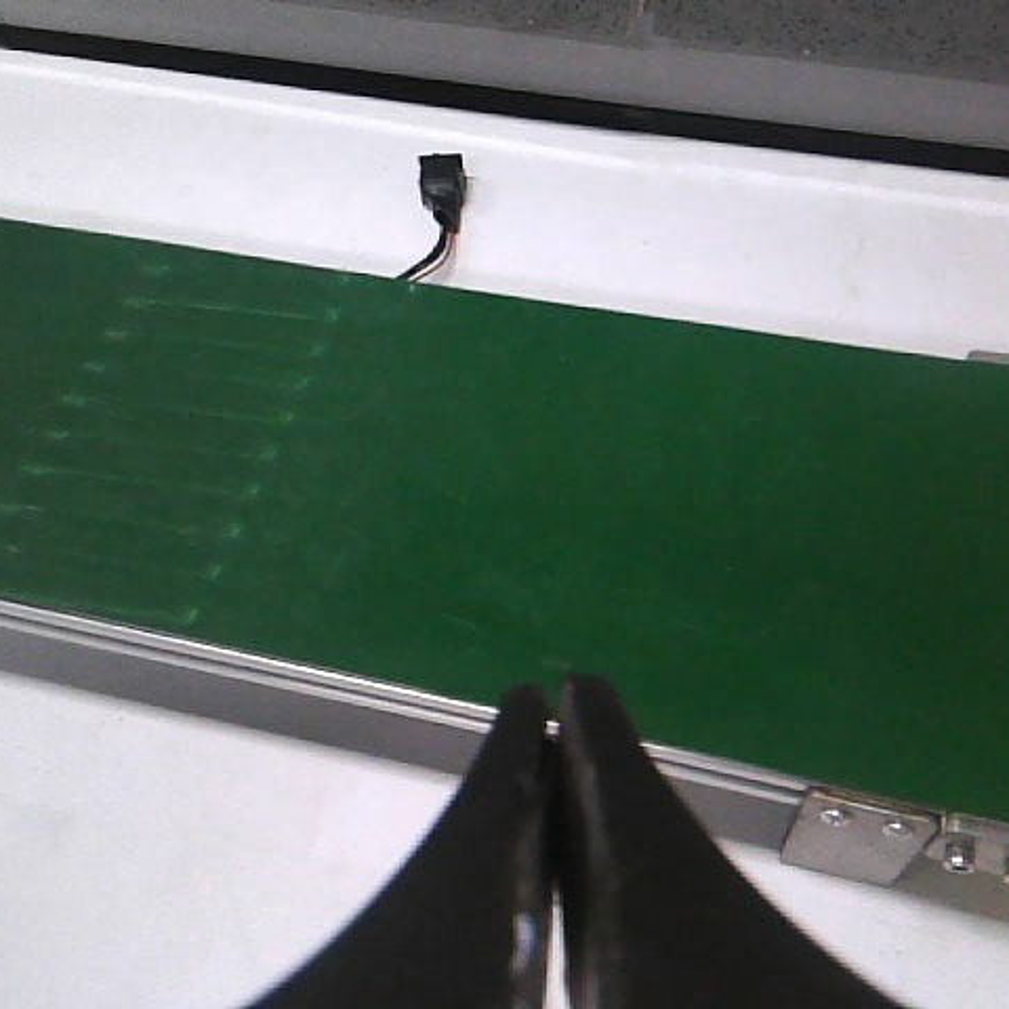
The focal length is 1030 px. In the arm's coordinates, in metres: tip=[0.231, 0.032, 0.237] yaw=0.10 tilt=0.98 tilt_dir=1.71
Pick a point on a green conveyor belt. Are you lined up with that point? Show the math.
Green conveyor belt: at (921, 579)
Where the gripper would land, going straight down: (624, 1007)
Gap right in the image ≈ 0.090 m
Gap up in the image ≈ 0.108 m
Image right, in the arm's axes = (cos(yaw), sin(yaw)) = (cos(0.10), sin(0.10)) = (0.995, 0.100)
Image up, in the arm's axes = (-sin(yaw), cos(yaw)) = (-0.100, 0.995)
Move = gap right × image right + gap up × image up = 0.090 × (0.995, 0.100) + 0.108 × (-0.100, 0.995) = (0.079, 0.116) m
New position = tip + move = (0.231, 0.032) + (0.079, 0.116) = (0.310, 0.148) m
Distance to move = √(0.079² + 0.116²) = 0.140 m
Lined up (within 0.02 m)? 0.140 ≥ 0.02, so no
